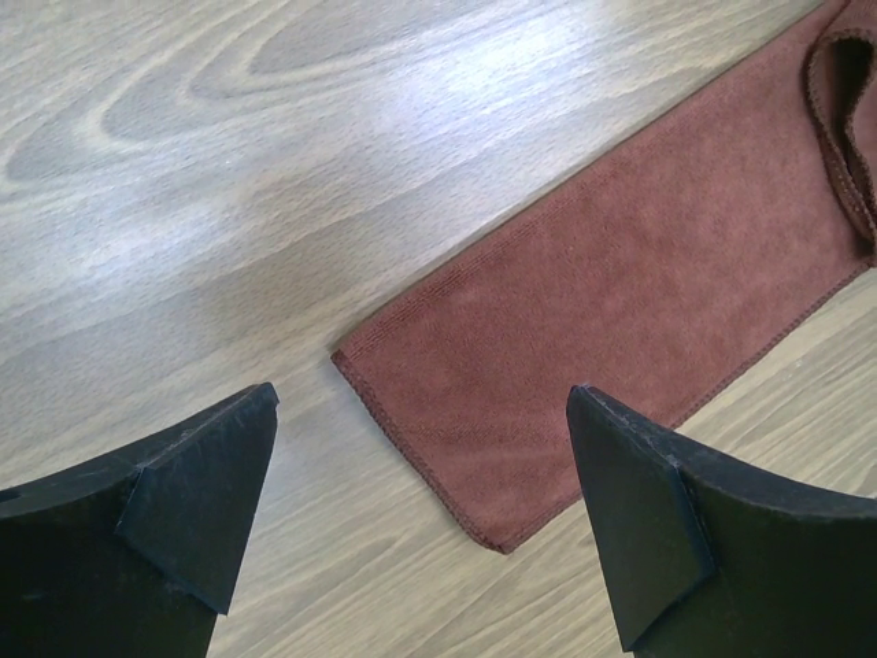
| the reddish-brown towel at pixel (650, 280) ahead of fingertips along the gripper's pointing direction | 0.113 meters |
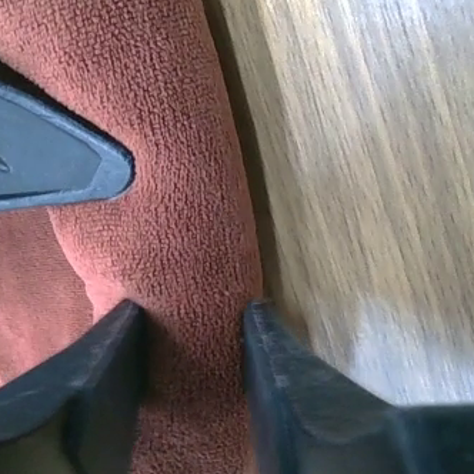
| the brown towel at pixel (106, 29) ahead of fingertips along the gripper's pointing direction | 0.036 meters |
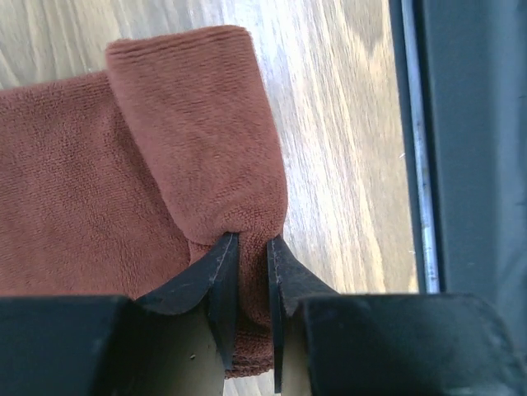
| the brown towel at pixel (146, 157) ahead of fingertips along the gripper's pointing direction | 0.018 meters |
